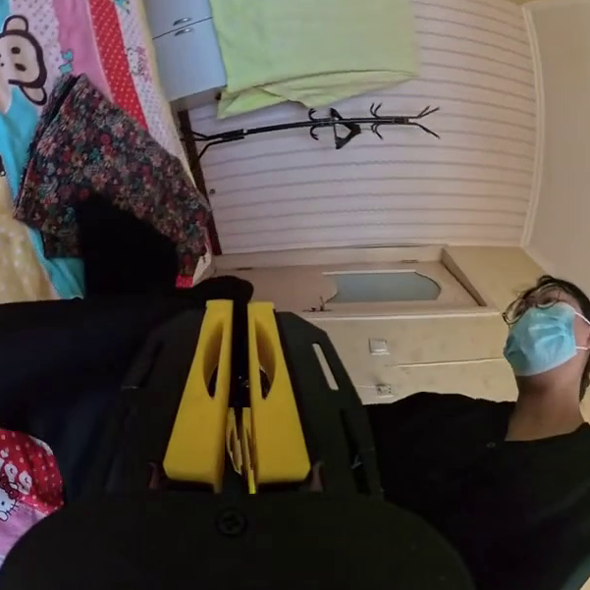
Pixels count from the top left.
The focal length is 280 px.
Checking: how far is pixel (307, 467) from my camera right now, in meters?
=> 0.061
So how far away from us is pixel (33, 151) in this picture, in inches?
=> 8.7
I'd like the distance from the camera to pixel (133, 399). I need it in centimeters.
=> 6.8
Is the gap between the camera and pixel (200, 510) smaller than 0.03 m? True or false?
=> false
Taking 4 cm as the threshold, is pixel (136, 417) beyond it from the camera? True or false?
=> true
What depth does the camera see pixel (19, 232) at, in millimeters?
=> 218
